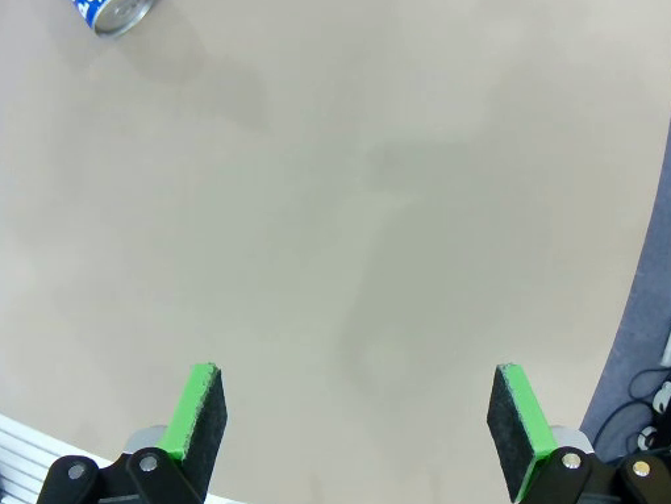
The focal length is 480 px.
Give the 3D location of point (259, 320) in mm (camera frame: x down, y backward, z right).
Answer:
(50, -345, -56)

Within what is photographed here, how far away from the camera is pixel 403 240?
33.8cm

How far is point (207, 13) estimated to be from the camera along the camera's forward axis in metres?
0.315

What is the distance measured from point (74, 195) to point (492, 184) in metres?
0.319

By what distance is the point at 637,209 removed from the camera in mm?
336

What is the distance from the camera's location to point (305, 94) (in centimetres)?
32.4

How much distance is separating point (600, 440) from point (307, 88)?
4.948 ft

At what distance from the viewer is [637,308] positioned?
123.5cm

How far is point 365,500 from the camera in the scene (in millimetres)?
366

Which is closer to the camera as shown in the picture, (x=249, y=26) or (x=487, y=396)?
(x=249, y=26)

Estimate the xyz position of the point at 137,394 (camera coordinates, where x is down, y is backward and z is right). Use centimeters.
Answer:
(11.4, -35.4, -16.2)

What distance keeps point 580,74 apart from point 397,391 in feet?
0.946

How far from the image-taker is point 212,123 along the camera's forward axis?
327mm

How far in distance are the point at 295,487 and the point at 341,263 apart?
0.194 meters

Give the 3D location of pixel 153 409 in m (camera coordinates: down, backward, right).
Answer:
(0.128, -0.355, -0.150)

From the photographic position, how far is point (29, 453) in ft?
1.246

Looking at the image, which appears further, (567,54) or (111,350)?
(111,350)

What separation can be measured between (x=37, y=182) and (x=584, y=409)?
497mm

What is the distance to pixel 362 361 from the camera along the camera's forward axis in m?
0.350

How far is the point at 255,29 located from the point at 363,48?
0.080 m
